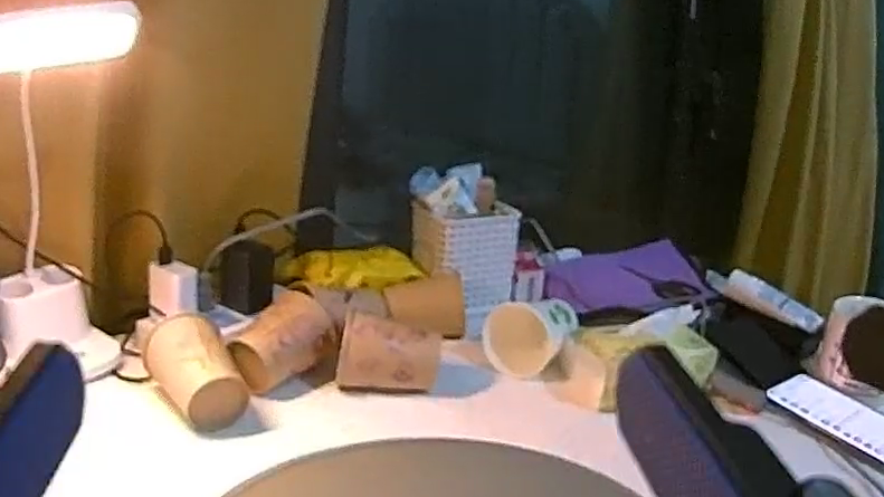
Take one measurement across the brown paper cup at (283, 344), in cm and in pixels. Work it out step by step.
Actual span ≈ 6.3 cm
Opposite edges: (255, 317), (308, 369)
Apparent span = √((308 - 255)² + (369 - 317)²) = 74 px
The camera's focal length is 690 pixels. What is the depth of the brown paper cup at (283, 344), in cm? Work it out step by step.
Depth = focal length · actual span / apparent span = 690 · 6.3 / 74 = 58.7 cm
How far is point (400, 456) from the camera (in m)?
0.467
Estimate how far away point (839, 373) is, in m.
0.498
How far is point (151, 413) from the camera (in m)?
0.505
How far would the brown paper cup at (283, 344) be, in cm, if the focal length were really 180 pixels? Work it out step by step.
Depth = focal length · actual span / apparent span = 180 · 6.3 / 74 = 15.3 cm
